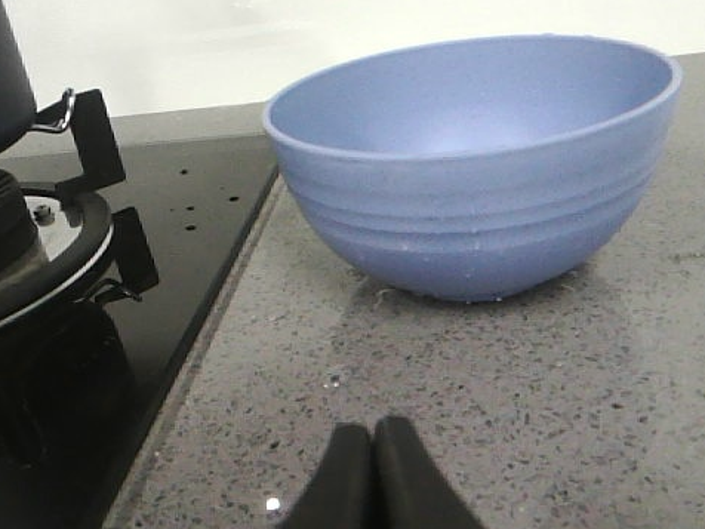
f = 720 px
Operator: Work out how far the speckled grey desk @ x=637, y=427 is from the camera's viewpoint.
Robot: 20.8 cm
Operator: Compute the norm of the vector from the speckled grey desk to the light blue bowl @ x=476, y=159.
Robot: 8.9 cm
Operator: What does the light blue bowl measure across?
Robot: 12.3 cm
Operator: What's the range from the camera to the light blue bowl?
Robot: 20.4 cm
